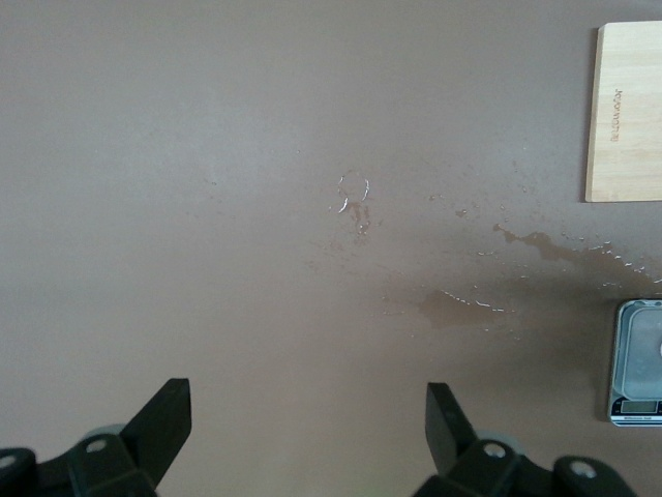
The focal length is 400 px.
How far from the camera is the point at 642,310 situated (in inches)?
22.64

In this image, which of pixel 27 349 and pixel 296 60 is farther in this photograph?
pixel 27 349

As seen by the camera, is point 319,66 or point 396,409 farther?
point 396,409

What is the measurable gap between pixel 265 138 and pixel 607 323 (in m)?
0.593

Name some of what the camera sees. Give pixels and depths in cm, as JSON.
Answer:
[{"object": "wooden cutting board", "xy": [631, 115], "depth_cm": 55.4}]

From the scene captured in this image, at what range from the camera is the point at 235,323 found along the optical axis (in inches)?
24.70

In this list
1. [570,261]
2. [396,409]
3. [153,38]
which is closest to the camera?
[153,38]

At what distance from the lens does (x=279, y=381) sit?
64.2 centimetres

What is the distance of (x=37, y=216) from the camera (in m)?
0.603

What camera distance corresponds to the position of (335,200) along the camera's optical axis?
593mm

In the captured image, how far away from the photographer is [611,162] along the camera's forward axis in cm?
56.7

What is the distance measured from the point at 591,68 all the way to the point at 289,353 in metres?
0.603

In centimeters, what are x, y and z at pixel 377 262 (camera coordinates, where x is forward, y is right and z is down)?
(60.7, 6.5, 1.4)

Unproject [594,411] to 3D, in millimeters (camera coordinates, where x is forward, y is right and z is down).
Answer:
(640, 419, 255)

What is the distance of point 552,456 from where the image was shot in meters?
0.654

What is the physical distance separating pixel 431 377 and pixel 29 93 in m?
0.735

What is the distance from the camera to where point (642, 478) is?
2.156ft

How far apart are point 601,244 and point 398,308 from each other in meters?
0.317
